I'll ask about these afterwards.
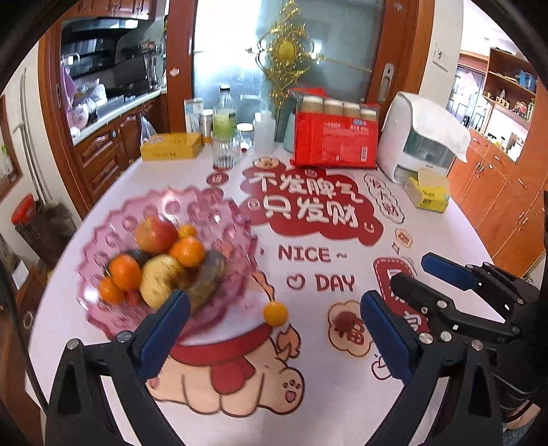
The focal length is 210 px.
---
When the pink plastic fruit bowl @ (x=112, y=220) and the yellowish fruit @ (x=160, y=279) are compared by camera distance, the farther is the pink plastic fruit bowl.
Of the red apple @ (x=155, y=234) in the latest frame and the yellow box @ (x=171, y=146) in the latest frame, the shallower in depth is the red apple.
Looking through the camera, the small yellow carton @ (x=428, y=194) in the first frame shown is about 49 centimeters away.
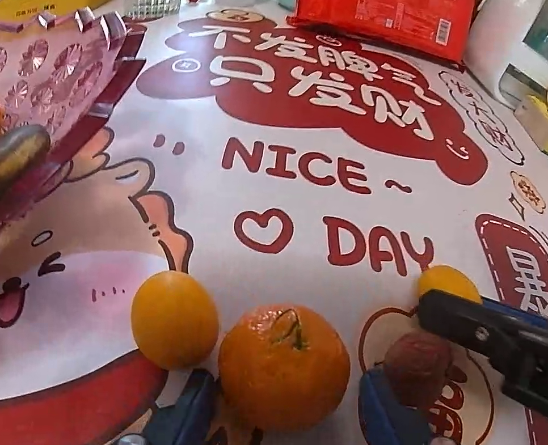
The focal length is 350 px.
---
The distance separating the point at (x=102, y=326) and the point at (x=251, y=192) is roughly 10 centimeters.
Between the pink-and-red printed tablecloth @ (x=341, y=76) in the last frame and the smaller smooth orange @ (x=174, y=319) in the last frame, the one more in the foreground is the smaller smooth orange.
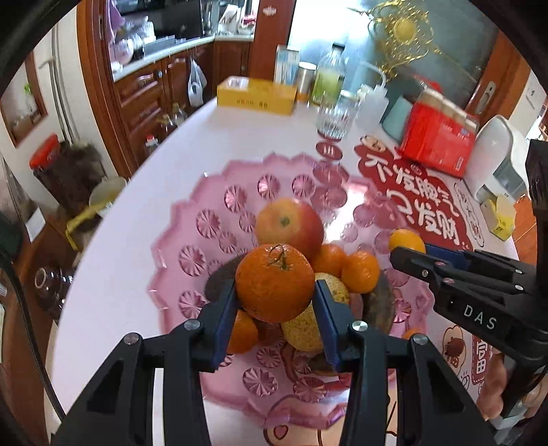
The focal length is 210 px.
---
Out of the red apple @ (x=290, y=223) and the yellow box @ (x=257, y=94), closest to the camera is the red apple.
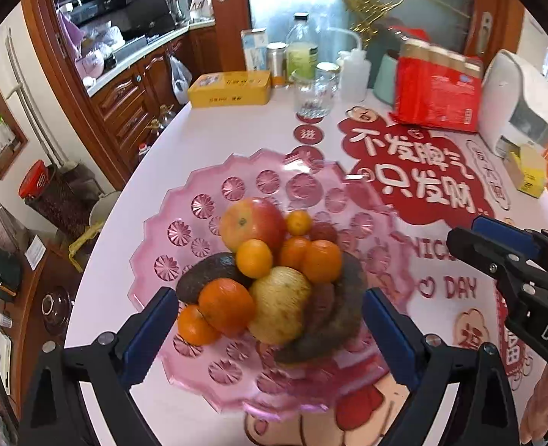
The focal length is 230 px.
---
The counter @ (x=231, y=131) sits 42 centimeters from the camera.
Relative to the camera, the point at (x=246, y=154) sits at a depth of 38 centimeters.
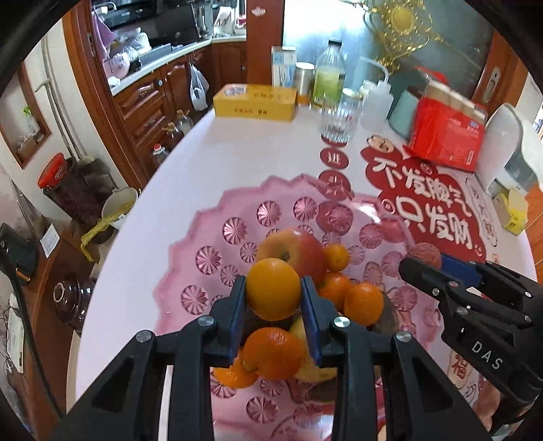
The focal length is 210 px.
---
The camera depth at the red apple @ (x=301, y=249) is 19 centimeters.
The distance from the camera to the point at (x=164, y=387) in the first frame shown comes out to 18 centimeters.
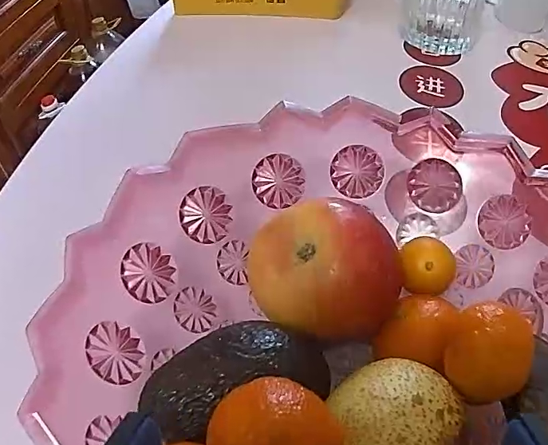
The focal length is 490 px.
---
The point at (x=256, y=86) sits 40 centimeters from the camera.
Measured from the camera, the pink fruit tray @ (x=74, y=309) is 20 centimeters away.
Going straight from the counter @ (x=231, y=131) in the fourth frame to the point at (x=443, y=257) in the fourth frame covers 42 centimeters.
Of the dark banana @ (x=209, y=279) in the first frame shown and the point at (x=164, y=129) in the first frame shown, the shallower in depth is the dark banana @ (x=209, y=279) in the first frame shown.
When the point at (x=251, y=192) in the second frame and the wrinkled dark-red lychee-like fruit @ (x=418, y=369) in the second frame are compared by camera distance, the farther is the point at (x=251, y=192) in the second frame.
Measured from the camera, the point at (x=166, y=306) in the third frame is 14 centimeters away.
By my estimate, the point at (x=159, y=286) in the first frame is 22 centimeters from the camera.
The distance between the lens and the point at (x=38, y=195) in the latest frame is 33 centimeters.
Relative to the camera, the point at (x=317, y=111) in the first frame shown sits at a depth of 50 centimeters.
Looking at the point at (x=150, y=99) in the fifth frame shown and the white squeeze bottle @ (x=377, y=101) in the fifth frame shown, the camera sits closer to the white squeeze bottle @ (x=377, y=101) in the fifth frame shown.
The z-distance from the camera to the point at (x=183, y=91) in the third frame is 126 centimeters.
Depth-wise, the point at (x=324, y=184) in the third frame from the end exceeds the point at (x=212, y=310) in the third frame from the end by 11 centimeters.
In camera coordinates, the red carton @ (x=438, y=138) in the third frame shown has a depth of 36 centimeters.
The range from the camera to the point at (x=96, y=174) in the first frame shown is 102 centimeters.
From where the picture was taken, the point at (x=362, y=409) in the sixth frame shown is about 16 centimeters away.
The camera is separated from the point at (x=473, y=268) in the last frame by 24 centimeters.
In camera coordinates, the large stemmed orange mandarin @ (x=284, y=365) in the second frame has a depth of 10 centimeters.
